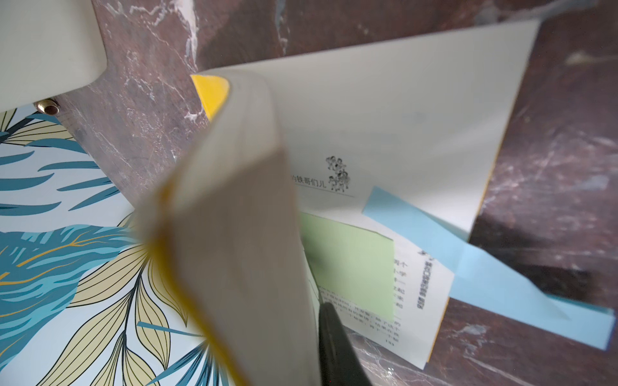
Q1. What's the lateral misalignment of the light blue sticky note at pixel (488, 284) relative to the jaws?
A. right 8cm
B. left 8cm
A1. A

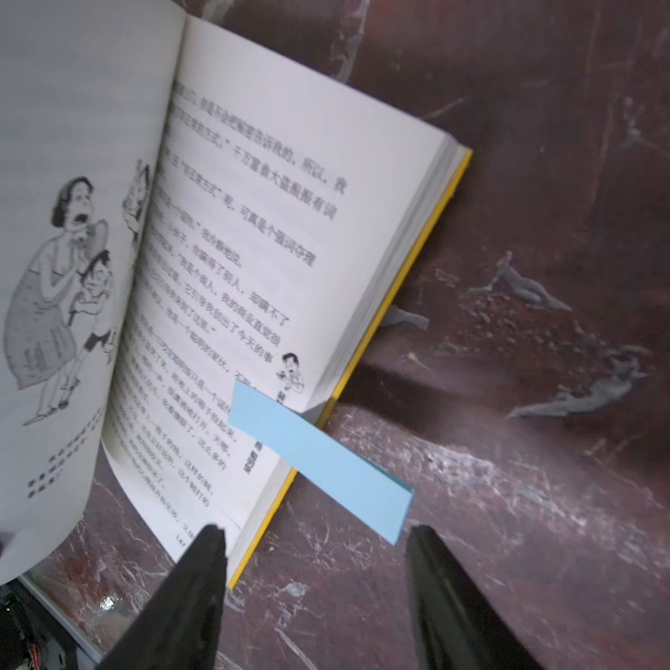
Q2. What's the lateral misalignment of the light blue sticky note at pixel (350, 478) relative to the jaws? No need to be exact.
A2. Right 1cm

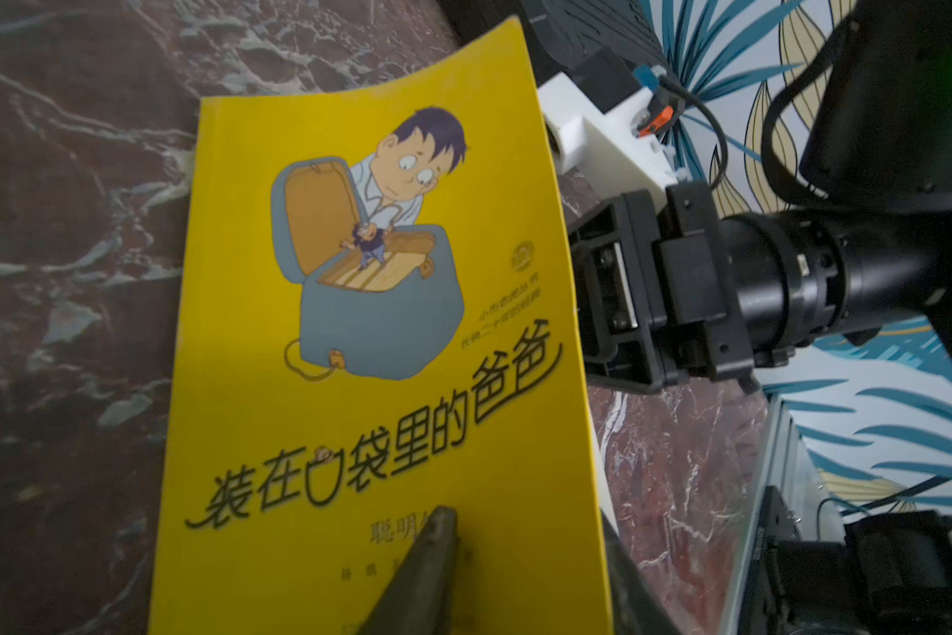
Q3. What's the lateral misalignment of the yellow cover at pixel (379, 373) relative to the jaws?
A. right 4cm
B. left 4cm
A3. B

